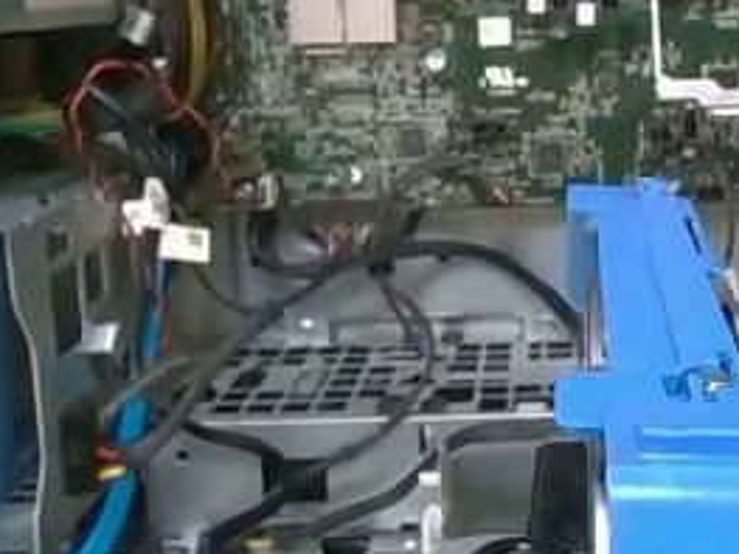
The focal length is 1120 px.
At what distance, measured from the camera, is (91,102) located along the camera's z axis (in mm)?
424

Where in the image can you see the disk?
(672, 411)

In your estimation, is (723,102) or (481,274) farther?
(481,274)

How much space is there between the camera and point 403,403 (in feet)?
1.44

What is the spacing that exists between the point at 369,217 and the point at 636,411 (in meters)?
0.38

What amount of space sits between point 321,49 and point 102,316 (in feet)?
0.45

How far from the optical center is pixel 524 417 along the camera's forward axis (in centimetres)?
41.7

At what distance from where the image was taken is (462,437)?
0.41 m

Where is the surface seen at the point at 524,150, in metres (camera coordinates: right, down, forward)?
(0.067, -0.054, 0.477)

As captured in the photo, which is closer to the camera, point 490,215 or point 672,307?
point 672,307

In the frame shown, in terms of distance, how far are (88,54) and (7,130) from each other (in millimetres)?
71

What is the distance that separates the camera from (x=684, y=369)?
13.8cm

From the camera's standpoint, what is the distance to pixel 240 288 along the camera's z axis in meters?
0.52

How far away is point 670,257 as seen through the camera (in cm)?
19.0

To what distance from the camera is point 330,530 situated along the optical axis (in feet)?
1.41

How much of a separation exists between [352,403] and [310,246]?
8.8cm

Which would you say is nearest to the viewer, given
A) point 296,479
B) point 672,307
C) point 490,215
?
point 672,307

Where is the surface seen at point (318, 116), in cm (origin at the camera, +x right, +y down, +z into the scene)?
(-2.1, -6.9, 48.6)
